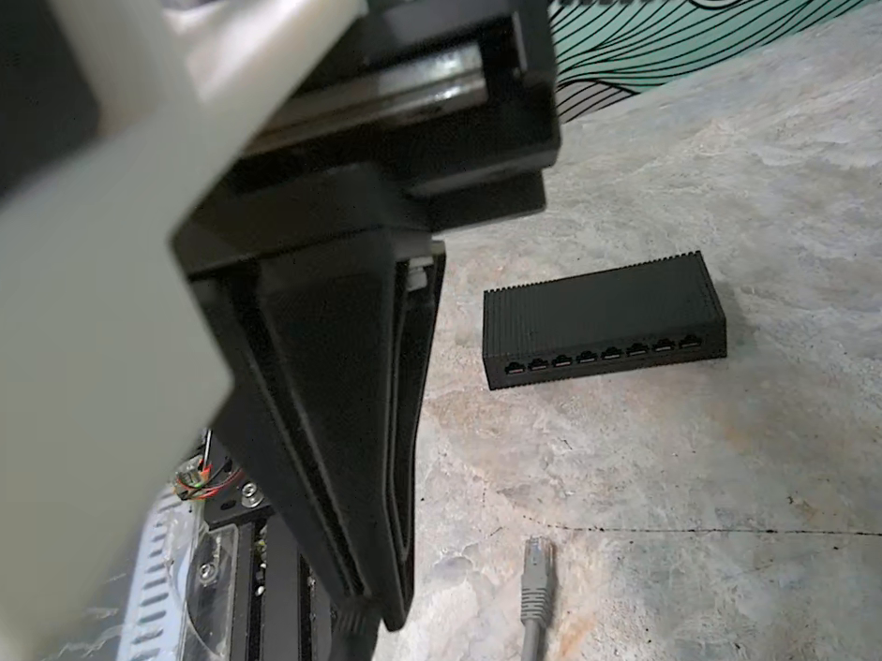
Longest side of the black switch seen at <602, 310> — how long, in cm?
Estimated 13.8 cm.
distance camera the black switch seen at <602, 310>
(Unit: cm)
Roughly 39.4 cm from the viewpoint.
